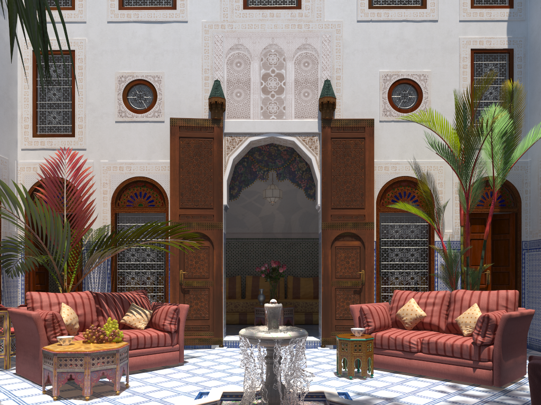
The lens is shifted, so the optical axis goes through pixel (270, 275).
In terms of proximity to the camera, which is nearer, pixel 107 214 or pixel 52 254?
pixel 107 214

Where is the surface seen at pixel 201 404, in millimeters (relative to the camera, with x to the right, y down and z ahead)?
(-411, 769, 2760)

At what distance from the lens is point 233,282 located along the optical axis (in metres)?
7.21

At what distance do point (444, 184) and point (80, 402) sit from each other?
4215 millimetres

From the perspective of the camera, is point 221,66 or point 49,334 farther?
point 221,66

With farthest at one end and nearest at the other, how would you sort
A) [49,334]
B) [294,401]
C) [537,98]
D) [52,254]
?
[52,254] → [537,98] → [49,334] → [294,401]

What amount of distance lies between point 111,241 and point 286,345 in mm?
2452

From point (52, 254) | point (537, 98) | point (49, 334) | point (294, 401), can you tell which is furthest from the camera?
point (52, 254)

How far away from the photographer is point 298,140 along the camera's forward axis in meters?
5.12

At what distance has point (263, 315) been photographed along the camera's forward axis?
19.4 ft

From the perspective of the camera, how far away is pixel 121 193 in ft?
16.9

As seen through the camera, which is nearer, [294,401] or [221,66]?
[294,401]

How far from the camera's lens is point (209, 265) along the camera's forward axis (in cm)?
508

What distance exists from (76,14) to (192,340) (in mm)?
3841

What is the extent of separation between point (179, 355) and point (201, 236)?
146 centimetres

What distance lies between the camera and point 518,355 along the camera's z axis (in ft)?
11.5

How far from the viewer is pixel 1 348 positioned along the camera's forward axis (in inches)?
158

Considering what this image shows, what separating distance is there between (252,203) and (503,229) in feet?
12.2

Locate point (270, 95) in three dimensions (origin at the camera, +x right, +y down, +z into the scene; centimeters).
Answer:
(0, -200, 513)

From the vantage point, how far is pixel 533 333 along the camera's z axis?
5011 mm

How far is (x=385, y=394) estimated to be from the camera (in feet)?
10.4

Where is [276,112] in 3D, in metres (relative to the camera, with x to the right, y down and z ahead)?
(0.07, -1.81, 5.13)

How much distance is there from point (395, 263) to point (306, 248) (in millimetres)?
1461
